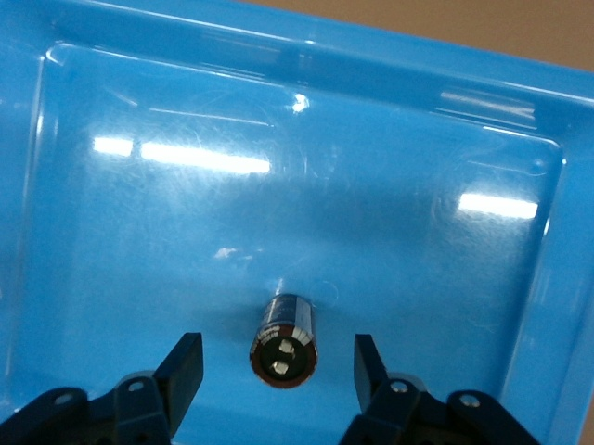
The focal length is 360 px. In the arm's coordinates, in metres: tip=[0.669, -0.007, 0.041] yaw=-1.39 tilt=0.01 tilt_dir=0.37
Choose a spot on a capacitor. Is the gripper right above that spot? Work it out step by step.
Capacitor: pixel (283, 352)
Spot straight below the gripper: (277, 362)
Gap right in the picture ≈ 0.003 m
Gap up in the picture ≈ 0.007 m
Picture right, in the arm's axes = (cos(yaw), sin(yaw)) = (cos(-1.39), sin(-1.39)) = (0.180, -0.984)
Picture up, in the arm's axes = (-sin(yaw), cos(yaw)) = (0.984, 0.180)
Move = gap right · picture right + gap up · picture up = 0.003 · (0.180, -0.984) + 0.007 · (0.984, 0.180) = (0.007, -0.002) m
Goal = tip + move = (0.669, -0.007) + (0.007, -0.002) = (0.676, -0.009) m
Distance to move = √(0.007² + (-0.002)²) = 0.007 m
Lined up (within 0.02 m)? 0.007 < 0.02, so yes
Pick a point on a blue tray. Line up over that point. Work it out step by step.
Blue tray: pixel (209, 157)
Spot straight below the gripper: (277, 362)
Gap right in the picture ≈ -0.037 m
Gap up in the picture ≈ 0.098 m
Picture right, in the arm's axes = (cos(yaw), sin(yaw)) = (cos(-1.39), sin(-1.39)) = (0.180, -0.984)
Picture up, in the arm's axes = (-sin(yaw), cos(yaw)) = (0.984, 0.180)
Move = gap right · picture right + gap up · picture up = -0.037 · (0.180, -0.984) + 0.098 · (0.984, 0.180) = (0.090, 0.054) m
Goal = tip + move = (0.669, -0.007) + (0.090, 0.054) = (0.759, 0.047) m
Distance to move = √(0.090² + 0.054²) = 0.105 m
Lined up already (within 0.02 m)? 0.105 ≥ 0.02, so no
